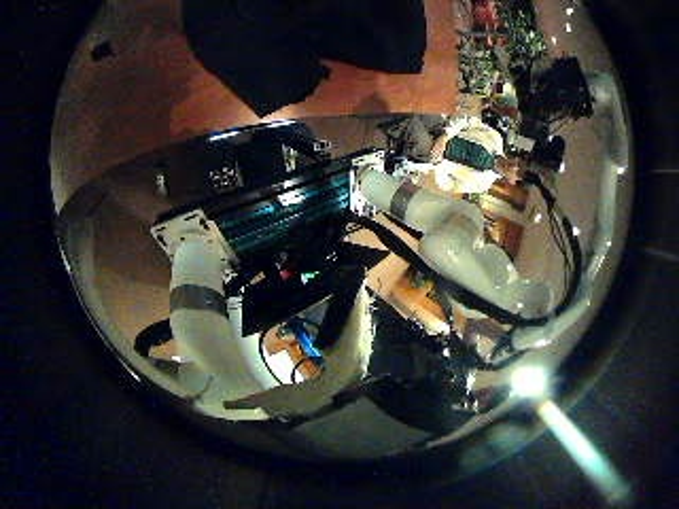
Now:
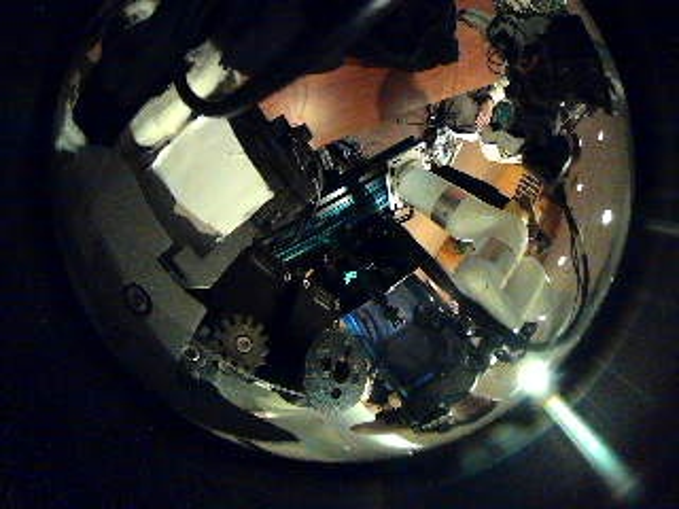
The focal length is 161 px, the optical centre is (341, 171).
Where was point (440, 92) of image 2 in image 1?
[401, 106]
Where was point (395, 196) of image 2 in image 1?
[356, 196]
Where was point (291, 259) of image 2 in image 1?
[244, 250]
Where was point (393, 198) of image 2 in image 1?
[354, 198]
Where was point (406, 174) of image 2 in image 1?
[367, 174]
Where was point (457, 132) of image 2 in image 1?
[413, 162]
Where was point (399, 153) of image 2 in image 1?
[362, 155]
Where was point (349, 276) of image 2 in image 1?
[306, 276]
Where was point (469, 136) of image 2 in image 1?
[425, 167]
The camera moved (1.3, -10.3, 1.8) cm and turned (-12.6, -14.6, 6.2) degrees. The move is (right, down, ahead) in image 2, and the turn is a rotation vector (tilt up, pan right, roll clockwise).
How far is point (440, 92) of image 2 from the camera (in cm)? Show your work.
In image 1: (401, 106)
Lens distortion: too large to triangulate
Estimated depth ~ 26.7 cm
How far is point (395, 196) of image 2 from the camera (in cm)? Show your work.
In image 1: (356, 196)
Lens distortion: small
Without the rotation = (356, 196) rotated by (12.6, 14.6, -6.2) degrees = (400, 157)
Shift in y = 157 - 196 = -39 px
Pixels from centre = 157 - 171 = -14 px
Depth = (focal length * move down - pixels from centre * move ahead) / shift = (161 * (-10.3) - (-14) * 1.8) / (-39) = (-1658.3 - (-25.2)) / (-39) = -1633.1 / (-39) = 41.9 cm
